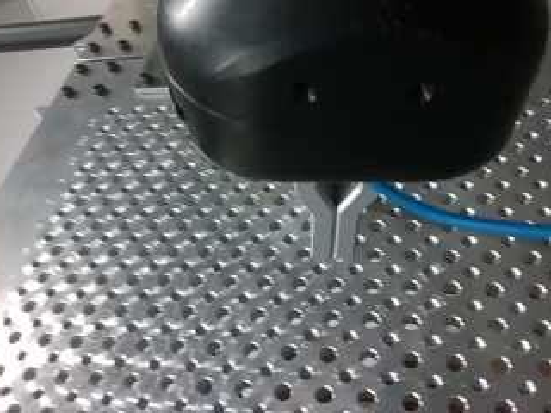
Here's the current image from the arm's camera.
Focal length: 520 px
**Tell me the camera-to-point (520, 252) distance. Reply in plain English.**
Looks like 272 mm.

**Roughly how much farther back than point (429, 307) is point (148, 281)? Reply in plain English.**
Something like 43 mm.

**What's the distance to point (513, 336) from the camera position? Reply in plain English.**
Depth: 246 mm.

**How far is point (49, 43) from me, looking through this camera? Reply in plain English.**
It's about 596 mm away.

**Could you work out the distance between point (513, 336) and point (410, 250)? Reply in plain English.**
My estimate is 68 mm.

